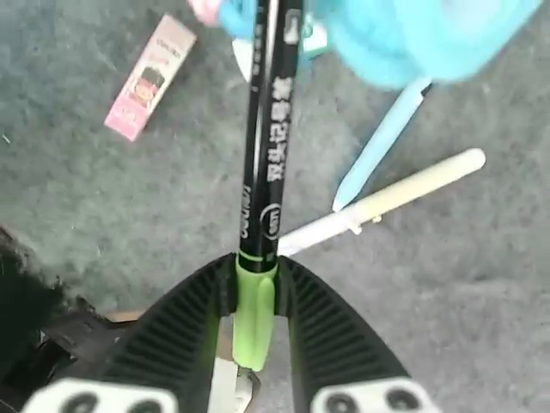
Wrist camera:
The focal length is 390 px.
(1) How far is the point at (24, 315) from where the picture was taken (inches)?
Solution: The camera is 8.6 in from the point at (24, 315).
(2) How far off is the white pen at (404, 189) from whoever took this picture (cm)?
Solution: The white pen at (404, 189) sits about 21.5 cm away.
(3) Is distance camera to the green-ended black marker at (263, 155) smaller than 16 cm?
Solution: Yes
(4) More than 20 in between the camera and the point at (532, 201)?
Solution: No
